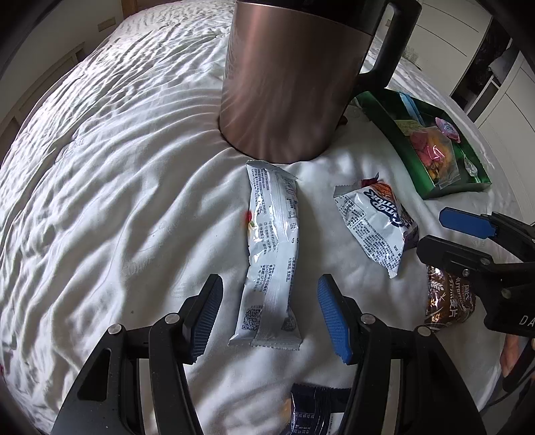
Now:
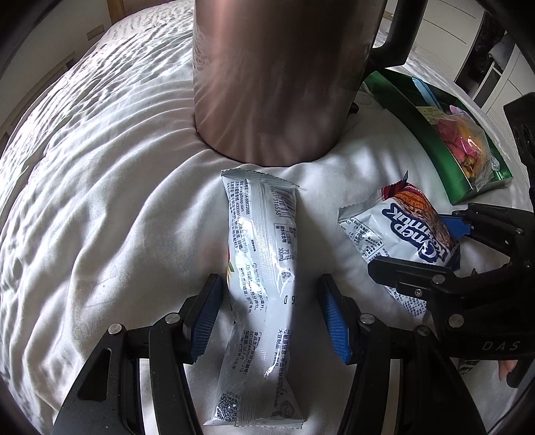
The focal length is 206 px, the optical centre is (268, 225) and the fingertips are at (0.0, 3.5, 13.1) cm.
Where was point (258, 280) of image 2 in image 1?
[272, 232]
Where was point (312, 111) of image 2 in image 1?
[309, 123]
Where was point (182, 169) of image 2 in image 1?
[215, 159]
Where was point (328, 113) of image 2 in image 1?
[321, 125]
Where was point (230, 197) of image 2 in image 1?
[254, 179]
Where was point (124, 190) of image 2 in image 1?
[171, 170]
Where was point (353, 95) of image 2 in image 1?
[342, 109]
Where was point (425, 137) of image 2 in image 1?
[401, 145]
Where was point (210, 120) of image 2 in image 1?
[233, 124]
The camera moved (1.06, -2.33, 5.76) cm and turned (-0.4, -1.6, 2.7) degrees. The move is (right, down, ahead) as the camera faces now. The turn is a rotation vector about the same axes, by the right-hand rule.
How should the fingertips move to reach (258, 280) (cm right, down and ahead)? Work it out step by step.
Same point in image 1: (272, 232)
Lens distortion: small
With the camera's turn undone = (272, 232) rotated by (0.4, 1.6, -2.7) degrees = (278, 230)
Disparity in y = 230 - 280 = -50 px
Pixels from centre = 230 - 225 = 5 px
Depth = (focal length * move down - pixels from centre * move ahead) / disparity = (206 * (-2.33) - 5 * 5.76) / (-50) = (-479.98 - 28.8) / (-50) = -508.78 / (-50) = 10.2 cm
Right of the camera = (x - centre x) * depth / focal length = (258 - 268) * 10.2 / 206 = -0.5 cm
Down from the camera = (y - centre y) * depth / focal length = (280 - 225) * 10.2 / 206 = 2.7 cm
Offset = (right, down, depth) - fingertips = (-0.5, 2.7, 10.2) - (0.0, 3.5, 13.1) = (-0.5, -0.8, -2.9) cm
Between the fingers? maybe
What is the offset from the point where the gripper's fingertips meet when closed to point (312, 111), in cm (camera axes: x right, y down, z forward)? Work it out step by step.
Same point in image 1: (309, 123)
Lens distortion: too large to triangulate
Depth: about 12.8 cm
Right of the camera: about 3.1 cm
Down from the camera: about -8.1 cm
Offset = (right, down, depth) - fingertips = (3.1, -8.1, 12.8) - (0.0, 3.5, 13.1) = (3.1, -11.6, -0.3) cm
Between the fingers? no
